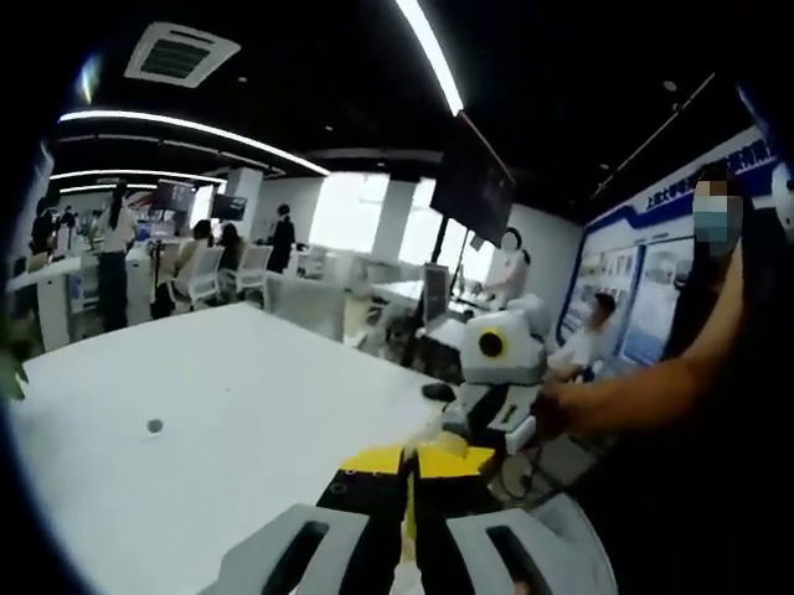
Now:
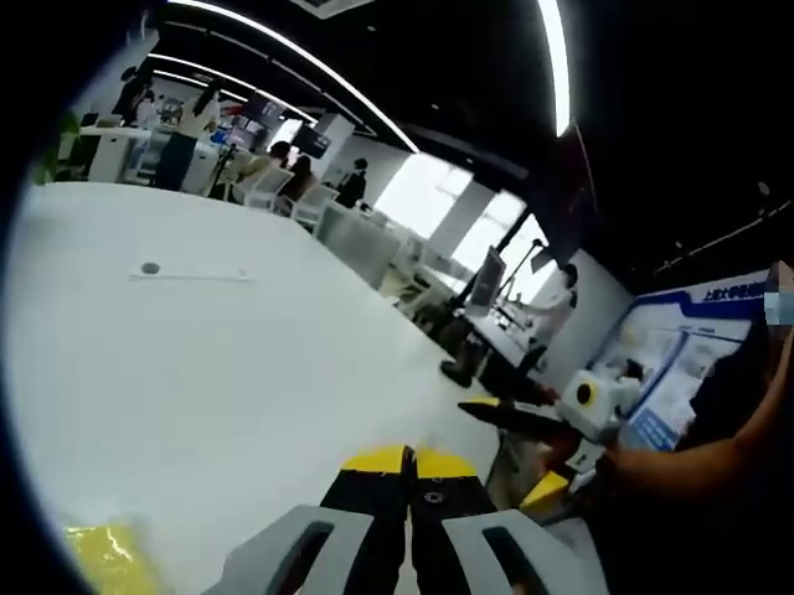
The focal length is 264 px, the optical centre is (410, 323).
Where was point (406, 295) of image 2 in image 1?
[371, 317]
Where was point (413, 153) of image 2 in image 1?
[326, 176]
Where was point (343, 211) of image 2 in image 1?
[283, 279]
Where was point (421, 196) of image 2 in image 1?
[348, 214]
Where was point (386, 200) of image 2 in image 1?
[317, 230]
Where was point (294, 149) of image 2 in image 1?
[215, 221]
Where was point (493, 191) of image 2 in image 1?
[413, 183]
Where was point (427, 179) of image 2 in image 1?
[347, 195]
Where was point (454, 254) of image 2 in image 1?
[400, 256]
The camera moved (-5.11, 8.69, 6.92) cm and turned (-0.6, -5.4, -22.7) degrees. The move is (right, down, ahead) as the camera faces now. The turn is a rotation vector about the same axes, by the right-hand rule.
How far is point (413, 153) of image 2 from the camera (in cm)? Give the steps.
In image 1: (326, 176)
Lens distortion: too large to triangulate
Depth by eye: about 487.9 cm
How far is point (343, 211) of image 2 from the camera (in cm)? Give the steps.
In image 1: (283, 279)
Lens distortion: too large to triangulate
Depth by eye: about 104.1 cm
